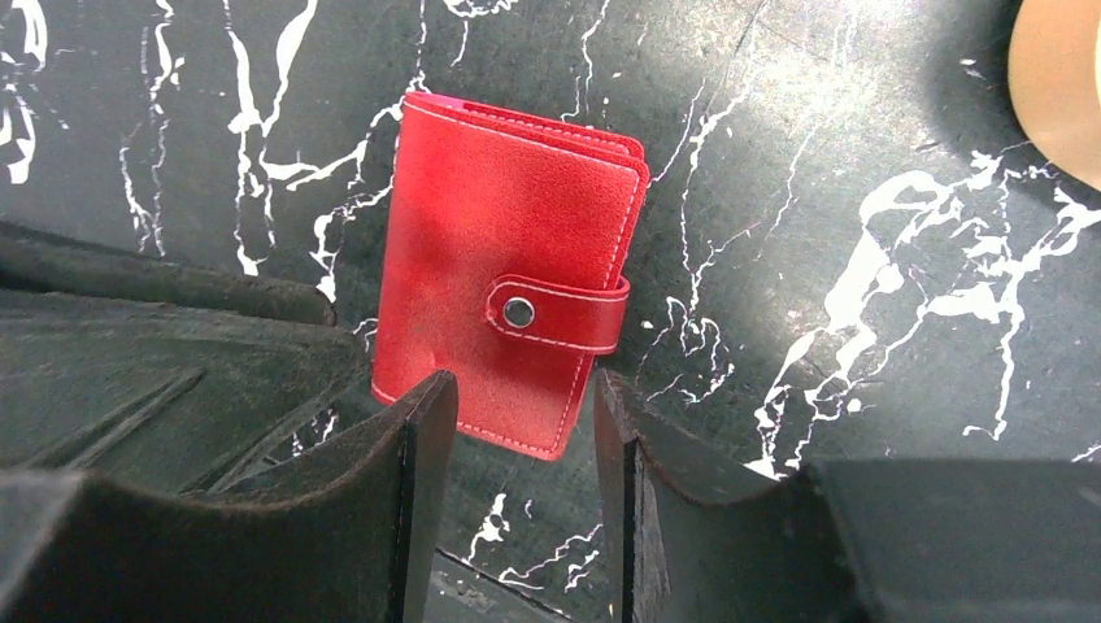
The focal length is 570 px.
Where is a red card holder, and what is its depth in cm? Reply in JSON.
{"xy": [517, 184], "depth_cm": 16.1}
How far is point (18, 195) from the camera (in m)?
0.23
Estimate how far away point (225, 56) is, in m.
0.19
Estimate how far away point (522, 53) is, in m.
0.17
